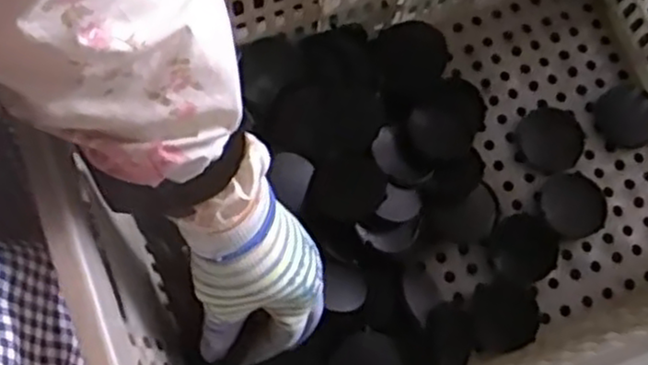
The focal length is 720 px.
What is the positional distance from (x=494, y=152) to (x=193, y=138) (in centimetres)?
38.8

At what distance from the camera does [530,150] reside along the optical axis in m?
0.675

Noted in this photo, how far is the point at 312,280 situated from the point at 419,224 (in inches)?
6.88

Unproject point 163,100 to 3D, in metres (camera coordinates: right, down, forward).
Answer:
(-0.075, -0.038, 0.337)

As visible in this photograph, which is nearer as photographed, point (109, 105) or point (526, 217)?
point (109, 105)

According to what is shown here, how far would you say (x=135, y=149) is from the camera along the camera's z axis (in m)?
0.352

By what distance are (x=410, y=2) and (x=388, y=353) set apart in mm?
310

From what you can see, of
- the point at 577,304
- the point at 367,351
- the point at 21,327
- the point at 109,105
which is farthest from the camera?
the point at 577,304

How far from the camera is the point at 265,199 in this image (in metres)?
0.434

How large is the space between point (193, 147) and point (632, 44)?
50.8cm

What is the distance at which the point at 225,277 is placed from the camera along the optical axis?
0.440 meters

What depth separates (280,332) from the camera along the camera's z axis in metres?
0.481

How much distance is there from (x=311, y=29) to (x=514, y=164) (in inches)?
8.88

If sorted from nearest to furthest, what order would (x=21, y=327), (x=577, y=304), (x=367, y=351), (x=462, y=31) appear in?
1. (x=21, y=327)
2. (x=367, y=351)
3. (x=577, y=304)
4. (x=462, y=31)

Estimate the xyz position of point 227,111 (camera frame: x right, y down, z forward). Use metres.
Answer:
(-0.048, -0.035, 0.357)

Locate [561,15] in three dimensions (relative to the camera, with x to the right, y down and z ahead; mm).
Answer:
(237, -166, 717)

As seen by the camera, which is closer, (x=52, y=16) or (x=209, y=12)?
(x=52, y=16)

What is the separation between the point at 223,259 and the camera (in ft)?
1.392

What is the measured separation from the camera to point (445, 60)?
687mm

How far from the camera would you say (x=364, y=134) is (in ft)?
2.089

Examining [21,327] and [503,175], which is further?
[503,175]

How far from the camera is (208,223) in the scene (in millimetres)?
402

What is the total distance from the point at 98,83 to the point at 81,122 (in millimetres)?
25
